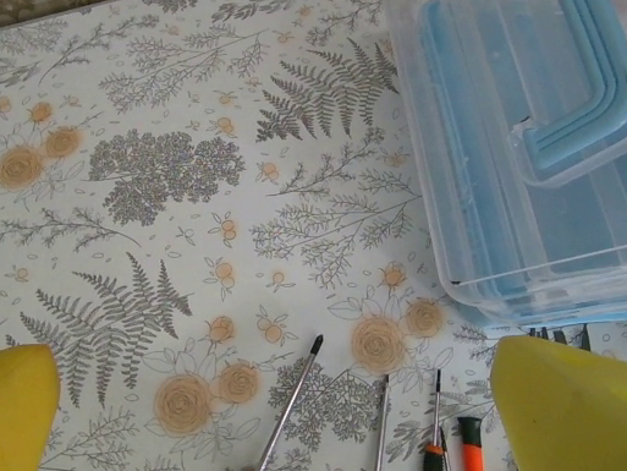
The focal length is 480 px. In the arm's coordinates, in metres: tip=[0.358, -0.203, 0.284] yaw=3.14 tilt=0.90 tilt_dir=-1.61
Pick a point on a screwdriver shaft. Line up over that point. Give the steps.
Screwdriver shaft: at (292, 403)
Going straight down, the gripper lands at: (259, 402)
Offset right in the picture ≈ 0.024 m
Offset up in the picture ≈ -0.001 m
Picture right, in the arm's axes = (cos(yaw), sin(yaw)) = (cos(3.14), sin(3.14)) = (-1.000, 0.002)
Picture up, in the arm's axes = (-sin(yaw), cos(yaw)) = (-0.002, -1.000)
Move = offset right · picture right + offset up · picture up = 0.024 · (-1.000, 0.002) + (-0.001) · (-0.002, -1.000) = (-0.024, 0.001) m
Goal = tip + move = (0.358, -0.203) + (-0.024, 0.001) = (0.334, -0.202) m
Length of the move = √((-0.024)² + 0.001²) = 0.024 m
Already lined up (within 0.02 m)? 0.024 ≥ 0.02, so no
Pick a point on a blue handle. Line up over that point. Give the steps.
Blue handle: at (601, 49)
Going straight down, the gripper lands at: (259, 402)
Offset right in the picture ≈ 0.177 m
Offset up in the picture ≈ 0.160 m
Picture right, in the arm's axes = (cos(yaw), sin(yaw)) = (cos(3.14), sin(3.14)) = (-1.000, 0.002)
Picture up, in the arm's axes = (-sin(yaw), cos(yaw)) = (-0.002, -1.000)
Move = offset right · picture right + offset up · picture up = 0.177 · (-1.000, 0.002) + 0.160 · (-0.002, -1.000) = (-0.177, -0.160) m
Goal = tip + move = (0.358, -0.203) + (-0.177, -0.160) = (0.181, -0.363) m
Length of the move = √((-0.177)² + (-0.160)²) = 0.239 m
Already lined up (within 0.02 m)? 0.239 ≥ 0.02, so no
